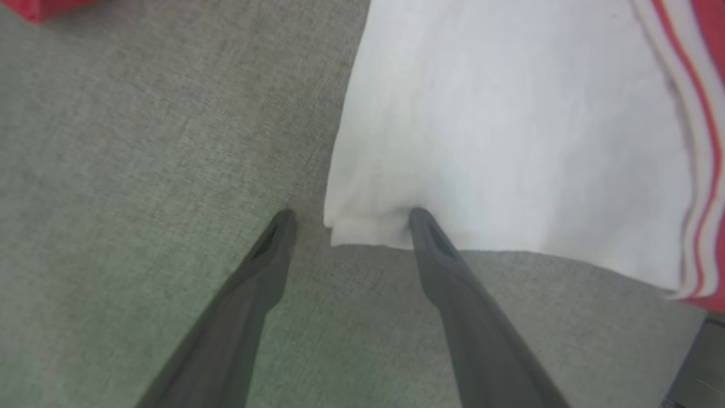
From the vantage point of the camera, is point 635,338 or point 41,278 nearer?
point 41,278

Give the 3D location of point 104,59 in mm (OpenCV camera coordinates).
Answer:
(-77, -43, 82)

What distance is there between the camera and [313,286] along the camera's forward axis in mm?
95

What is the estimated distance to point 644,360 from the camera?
11.4cm

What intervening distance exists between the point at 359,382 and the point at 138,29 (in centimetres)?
13.2

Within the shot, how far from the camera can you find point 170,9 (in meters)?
0.082

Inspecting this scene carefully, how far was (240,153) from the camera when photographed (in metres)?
0.089

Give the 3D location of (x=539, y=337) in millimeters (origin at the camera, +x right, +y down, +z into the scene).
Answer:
(67, 51, 109)

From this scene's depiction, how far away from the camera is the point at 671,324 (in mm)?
112

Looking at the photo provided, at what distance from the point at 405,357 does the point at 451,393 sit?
2.4cm

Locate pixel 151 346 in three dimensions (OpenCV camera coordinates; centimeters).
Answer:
(-7.0, 4.7, 9.5)

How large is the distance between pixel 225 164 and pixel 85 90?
4.7 cm

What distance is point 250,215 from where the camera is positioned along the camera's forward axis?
0.092m

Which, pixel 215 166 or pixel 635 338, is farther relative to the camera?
pixel 635 338

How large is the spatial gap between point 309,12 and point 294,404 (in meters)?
0.127

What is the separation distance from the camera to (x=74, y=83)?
0.083m

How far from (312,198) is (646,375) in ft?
0.508

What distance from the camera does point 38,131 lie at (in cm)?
8.4

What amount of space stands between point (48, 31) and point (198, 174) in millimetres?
63

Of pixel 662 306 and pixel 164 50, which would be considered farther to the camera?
pixel 662 306

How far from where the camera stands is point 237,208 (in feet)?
0.298
